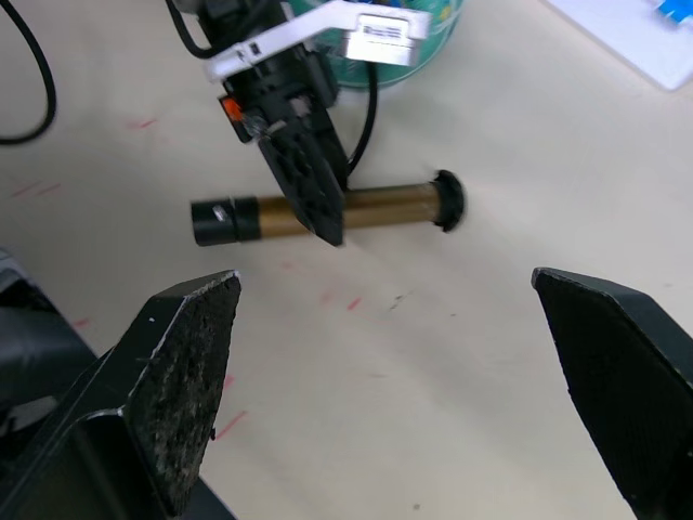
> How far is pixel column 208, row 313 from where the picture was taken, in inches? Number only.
3.2
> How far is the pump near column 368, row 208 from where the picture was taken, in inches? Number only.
12.0
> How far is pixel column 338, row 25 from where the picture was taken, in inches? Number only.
8.4
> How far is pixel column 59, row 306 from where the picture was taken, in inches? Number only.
10.7
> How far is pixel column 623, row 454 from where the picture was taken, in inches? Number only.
2.8
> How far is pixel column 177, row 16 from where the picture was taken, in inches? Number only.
9.4
